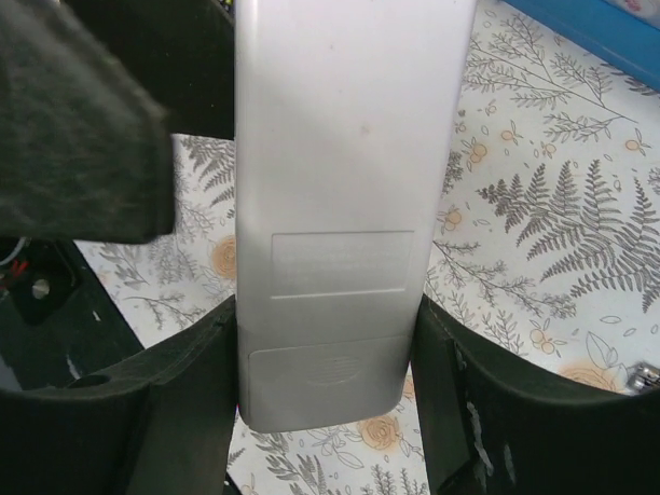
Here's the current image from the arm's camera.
Prompt: Using depth, how far is pixel (272, 255) from pixel (356, 112)?
Response: approx. 0.039 m

Prompt: Any idea how far pixel (519, 132) is from pixel (358, 163)?
Response: approx. 0.285 m

Prompt: Depth comparison between pixel (519, 132) and pixel (272, 255): which is farther?
Response: pixel (519, 132)

Prompt: What's the distance from my viewpoint to pixel (356, 112)?
Response: approx. 0.094 m

Prompt: Pixel (621, 434) and pixel (646, 204): which is further from the camera?
Response: pixel (646, 204)

